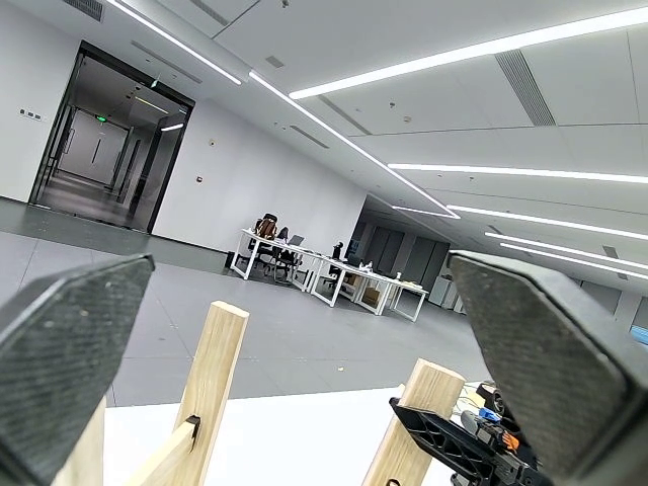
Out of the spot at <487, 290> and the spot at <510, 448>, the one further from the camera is the spot at <510, 448>.
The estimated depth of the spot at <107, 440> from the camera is 38 centimetres.
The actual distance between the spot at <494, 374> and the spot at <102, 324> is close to 9 centimetres.
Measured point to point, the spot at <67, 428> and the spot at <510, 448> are 30 centimetres apart.
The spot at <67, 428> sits 6 centimetres from the camera.
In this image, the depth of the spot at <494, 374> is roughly 7 centimetres.
